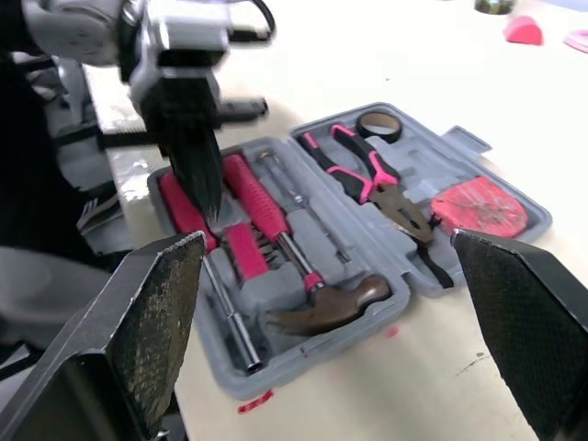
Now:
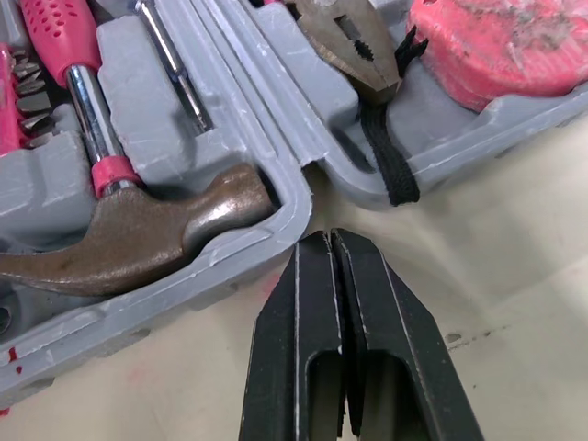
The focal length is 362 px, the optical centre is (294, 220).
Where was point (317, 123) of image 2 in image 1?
[402, 256]
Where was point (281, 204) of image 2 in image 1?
[395, 290]
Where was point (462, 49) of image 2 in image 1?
[459, 223]
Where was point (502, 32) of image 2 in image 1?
[474, 216]
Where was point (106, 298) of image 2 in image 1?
[324, 333]
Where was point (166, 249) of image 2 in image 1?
[351, 310]
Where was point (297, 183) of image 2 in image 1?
[400, 281]
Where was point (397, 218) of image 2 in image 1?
[442, 300]
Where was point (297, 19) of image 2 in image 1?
[380, 210]
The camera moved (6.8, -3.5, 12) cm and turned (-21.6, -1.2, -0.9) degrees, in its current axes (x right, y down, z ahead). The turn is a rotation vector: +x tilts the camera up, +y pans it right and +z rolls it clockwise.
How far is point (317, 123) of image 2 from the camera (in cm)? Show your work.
Match in image 1: (402, 256)
Lens distortion: small
With the camera's turn undone = (402, 256) rotated by (21.6, 1.2, 0.9) degrees = (415, 118)
Disparity in x = 415 - 317 = 98 px
Pixels from centre = 415 - 294 = 121 px
Depth = (focal length * move right - pixels from centre * move ahead) / disparity = (362 * 6.8 - 121 * 12) / 98 = (2461.6 - 1452) / 98 = 1009.6 / 98 = 10.3 cm
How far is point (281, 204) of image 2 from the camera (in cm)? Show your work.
Match in image 1: (395, 290)
Lens distortion: small
With the camera's turn undone = (395, 290) rotated by (21.6, 1.2, 0.9) degrees = (403, 154)
Disparity in x = 403 - 281 = 122 px
Pixels from centre = 403 - 294 = 109 px
Depth = (focal length * move right - pixels from centre * move ahead) / disparity = (362 * 6.8 - 109 * 12) / 122 = (2461.6 - 1308) / 122 = 1153.6 / 122 = 9.5 cm
